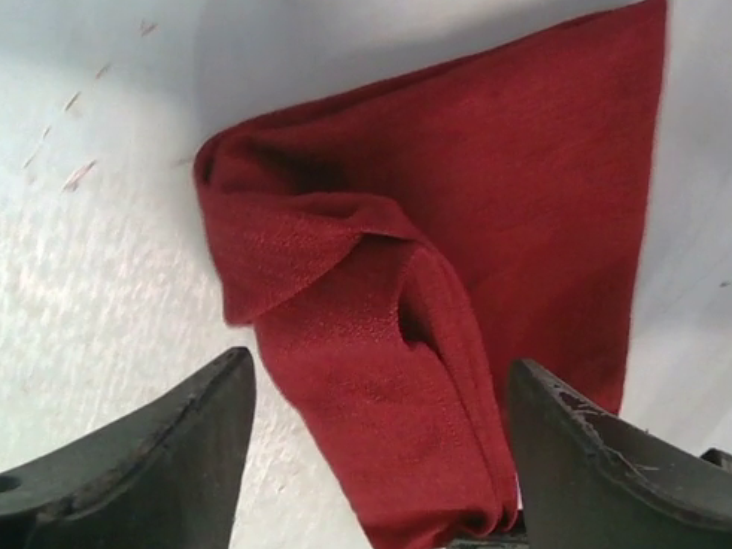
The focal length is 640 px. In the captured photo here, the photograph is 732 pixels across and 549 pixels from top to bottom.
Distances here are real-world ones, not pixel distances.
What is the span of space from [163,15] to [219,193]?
48 millimetres

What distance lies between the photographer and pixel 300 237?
182mm

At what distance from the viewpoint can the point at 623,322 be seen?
12.81 inches

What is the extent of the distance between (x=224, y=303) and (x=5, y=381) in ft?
0.230

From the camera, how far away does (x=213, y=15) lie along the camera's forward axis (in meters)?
0.172

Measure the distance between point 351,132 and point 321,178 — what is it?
18 mm

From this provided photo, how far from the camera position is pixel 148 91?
17.4cm

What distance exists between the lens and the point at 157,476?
86 mm

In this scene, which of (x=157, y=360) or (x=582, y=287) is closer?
(x=157, y=360)

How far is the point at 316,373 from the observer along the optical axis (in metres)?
0.215

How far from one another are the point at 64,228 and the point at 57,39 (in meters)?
0.052

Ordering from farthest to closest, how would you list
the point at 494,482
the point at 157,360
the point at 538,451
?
the point at 494,482
the point at 157,360
the point at 538,451

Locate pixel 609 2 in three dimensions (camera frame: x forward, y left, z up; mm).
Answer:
(235, -89, 100)

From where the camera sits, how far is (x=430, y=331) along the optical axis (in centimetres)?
20.2

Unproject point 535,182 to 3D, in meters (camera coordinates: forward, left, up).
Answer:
(0.249, -0.066, 0.036)

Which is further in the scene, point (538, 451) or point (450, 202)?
point (450, 202)

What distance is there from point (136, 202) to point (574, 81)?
15.4 centimetres

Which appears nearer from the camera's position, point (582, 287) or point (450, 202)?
point (450, 202)

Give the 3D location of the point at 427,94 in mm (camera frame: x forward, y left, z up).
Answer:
(206, -20, 57)

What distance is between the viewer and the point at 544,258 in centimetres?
28.2

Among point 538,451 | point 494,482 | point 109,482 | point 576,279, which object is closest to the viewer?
point 109,482

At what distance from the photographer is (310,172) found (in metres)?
0.204

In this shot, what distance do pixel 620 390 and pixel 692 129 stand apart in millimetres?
148
